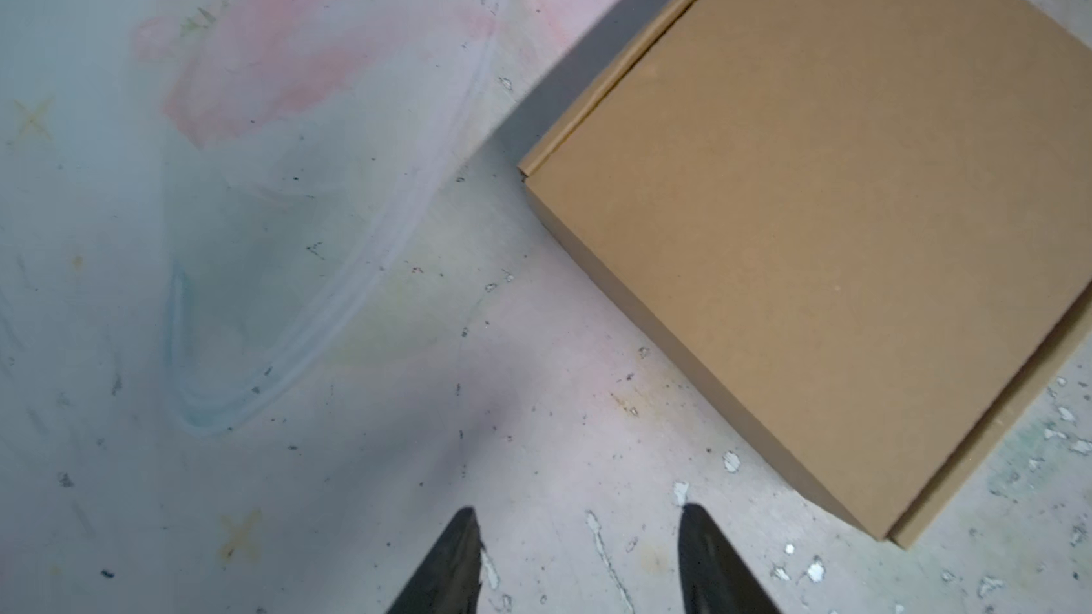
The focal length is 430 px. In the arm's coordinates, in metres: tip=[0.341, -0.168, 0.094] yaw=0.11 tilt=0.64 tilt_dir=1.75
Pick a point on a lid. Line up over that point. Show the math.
Lid: at (336, 56)
Going straight down, the gripper lands at: (583, 444)
Gap right in the picture: about -0.117 m
Gap up in the picture: about 0.167 m
Picture right, in the arm's axes = (cos(yaw), sin(yaw)) = (cos(0.11), sin(0.11)) = (0.994, 0.110)
Picture up, in the arm's axes = (-sin(yaw), cos(yaw)) = (-0.110, 0.994)
Move = gap right * picture right + gap up * picture up = -0.117 * (0.994, 0.110) + 0.167 * (-0.110, 0.994) = (-0.135, 0.153) m
Target = tip + move = (0.341, -0.168) + (-0.135, 0.153) = (0.206, -0.015) m
Distance to move = sqrt((-0.135)^2 + 0.153^2) = 0.204 m
Lined up before moving (within 0.02 m)? 0.204 >= 0.02, so no
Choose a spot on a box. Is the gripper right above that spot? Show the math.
Box: at (858, 183)
Going straight down, the gripper lands at: (583, 444)
Gap right in the picture: about 0.088 m
Gap up in the picture: about 0.082 m
Picture right, in the arm's axes = (cos(yaw), sin(yaw)) = (cos(0.11), sin(0.11)) = (0.994, 0.110)
Picture up, in the arm's axes = (-sin(yaw), cos(yaw)) = (-0.110, 0.994)
Move = gap right * picture right + gap up * picture up = 0.088 * (0.994, 0.110) + 0.082 * (-0.110, 0.994) = (0.078, 0.091) m
Target = tip + move = (0.341, -0.168) + (0.078, 0.091) = (0.419, -0.077) m
Distance to move = sqrt(0.078^2 + 0.091^2) = 0.120 m
Lined up (within 0.02 m)? 0.120 >= 0.02, so no
